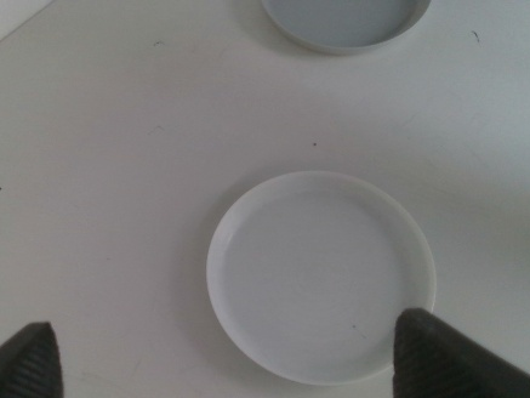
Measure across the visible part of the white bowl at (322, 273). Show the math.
Real span ≈ 18.5 cm
Opposite edges: (254, 362), (381, 190)
Span in pixels = √((381 - 254)² + (362 - 190)²) = 214 px
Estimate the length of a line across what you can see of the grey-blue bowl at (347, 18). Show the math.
Real span ≈ 14.2 cm
Opposite edges: (277, 27), (411, 27)
Span in pixels = 411 - 277 = 134 px
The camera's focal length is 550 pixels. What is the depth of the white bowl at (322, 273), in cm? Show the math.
Distance = focal length × real span / span in pixels = 550 × 18.5 / 214 = 47.5 cm
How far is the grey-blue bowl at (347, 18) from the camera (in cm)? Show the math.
Distance = focal length × real span / span in pixels = 550 × 14.2 / 134 = 58.3 cm
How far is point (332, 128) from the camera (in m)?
0.543
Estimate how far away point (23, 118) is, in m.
0.578
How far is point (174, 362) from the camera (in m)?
0.453
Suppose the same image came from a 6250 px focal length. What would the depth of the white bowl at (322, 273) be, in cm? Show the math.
Distance = focal length × real span / span in pixels = 6250 × 18.5 / 214 = 540.3 cm
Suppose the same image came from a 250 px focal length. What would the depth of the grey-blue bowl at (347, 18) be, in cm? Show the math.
Distance = focal length × real span / span in pixels = 250 × 14.2 / 134 = 26.5 cm
